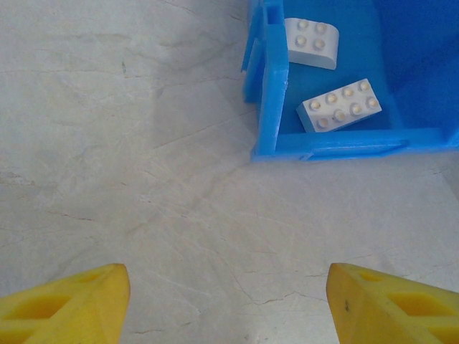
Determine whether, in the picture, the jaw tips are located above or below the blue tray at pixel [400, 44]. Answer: Below.
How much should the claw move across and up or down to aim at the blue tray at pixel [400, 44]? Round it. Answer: Right 16cm, then up 7cm.
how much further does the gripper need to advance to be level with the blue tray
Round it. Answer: 20cm.
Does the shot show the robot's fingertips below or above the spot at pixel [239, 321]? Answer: Above.
